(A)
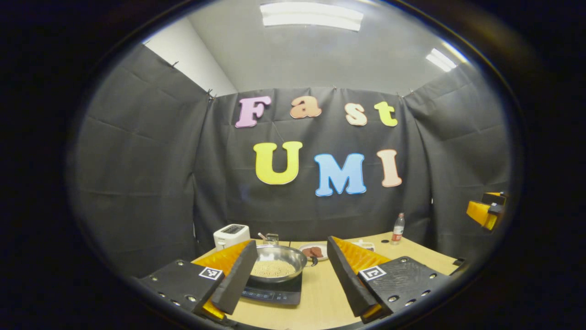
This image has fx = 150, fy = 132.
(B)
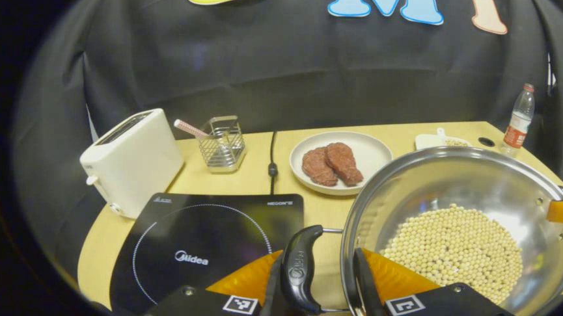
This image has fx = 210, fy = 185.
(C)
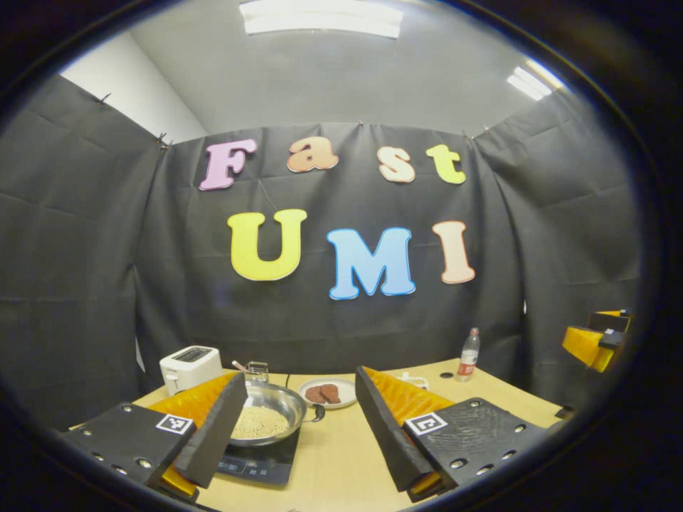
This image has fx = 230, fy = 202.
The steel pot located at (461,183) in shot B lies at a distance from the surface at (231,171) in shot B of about 17.5 inches.
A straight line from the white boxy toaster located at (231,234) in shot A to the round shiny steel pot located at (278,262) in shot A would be 10.8 inches long.
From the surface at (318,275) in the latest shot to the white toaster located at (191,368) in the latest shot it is 24.8 inches.
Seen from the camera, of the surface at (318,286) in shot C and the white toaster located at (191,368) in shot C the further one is the surface at (318,286) in shot C.
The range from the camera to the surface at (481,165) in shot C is 45.0 inches.
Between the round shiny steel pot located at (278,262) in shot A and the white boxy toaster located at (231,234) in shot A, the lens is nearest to the round shiny steel pot.
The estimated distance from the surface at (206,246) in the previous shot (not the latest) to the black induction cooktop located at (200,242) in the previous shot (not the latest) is 0.5 inches.
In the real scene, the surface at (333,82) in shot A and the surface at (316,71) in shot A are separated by 16.5 inches, point to point.
